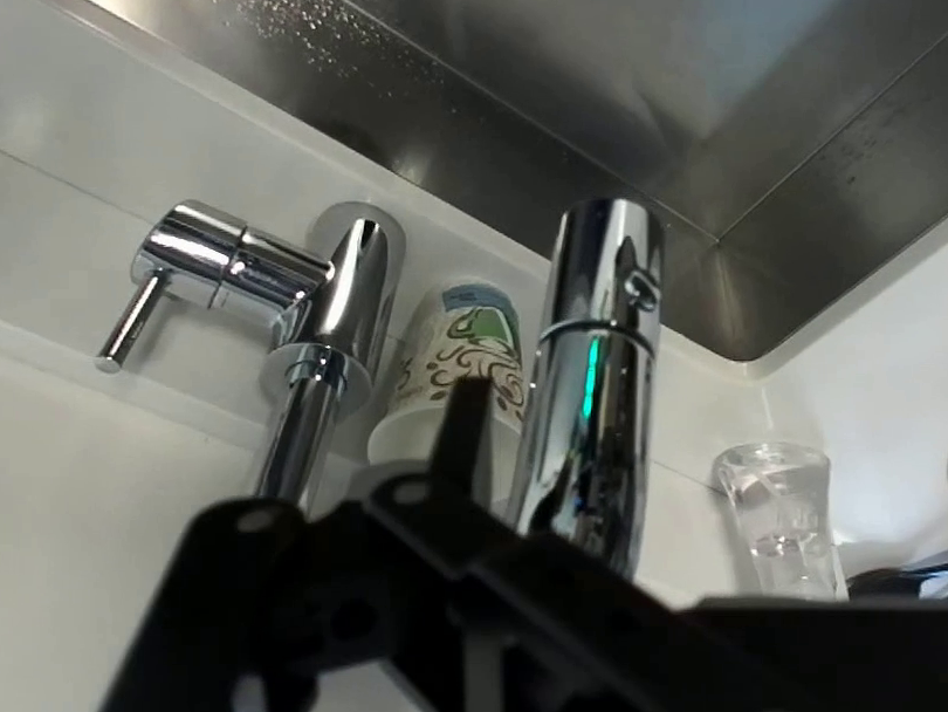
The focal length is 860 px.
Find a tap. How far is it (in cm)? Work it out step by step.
Location: (584, 438)
Edge pixels: (533, 373), (651, 393)
Apparent span = √((651 − 533)² + (393 − 373)²) = 120 px
Physical span ≈ 2.7 cm
Distance from the camera = focal length × physical span / apparent span = 860 × 2.7 / 120 = 19.4 cm
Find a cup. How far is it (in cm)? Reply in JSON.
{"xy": [465, 324], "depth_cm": 48.5}
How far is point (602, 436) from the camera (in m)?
0.180
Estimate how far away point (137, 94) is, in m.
0.435
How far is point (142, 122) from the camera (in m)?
0.445
